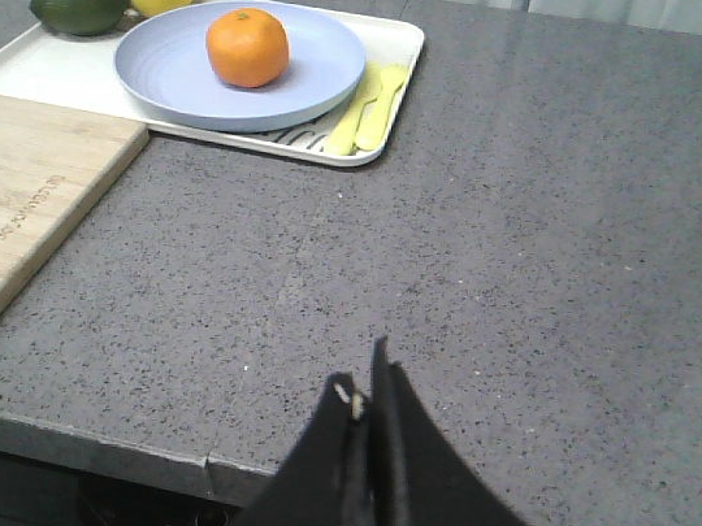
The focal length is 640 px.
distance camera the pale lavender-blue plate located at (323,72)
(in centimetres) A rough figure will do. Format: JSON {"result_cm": 61}
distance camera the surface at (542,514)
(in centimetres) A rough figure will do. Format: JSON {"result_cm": 32}
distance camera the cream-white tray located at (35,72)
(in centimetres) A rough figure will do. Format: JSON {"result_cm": 60}
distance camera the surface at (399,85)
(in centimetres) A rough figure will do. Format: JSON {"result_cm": 60}
